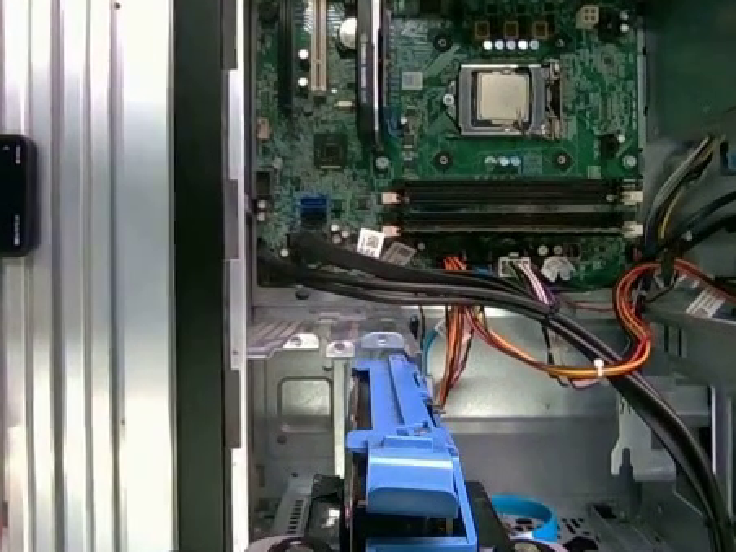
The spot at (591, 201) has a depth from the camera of 400 mm.
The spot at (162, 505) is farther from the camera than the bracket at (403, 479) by 310 mm.
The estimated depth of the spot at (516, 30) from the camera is 395 mm.
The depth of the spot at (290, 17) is 397 mm.
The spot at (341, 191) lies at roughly 404 mm from the camera.
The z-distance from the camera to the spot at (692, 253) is 416 mm.
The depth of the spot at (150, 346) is 426 mm.
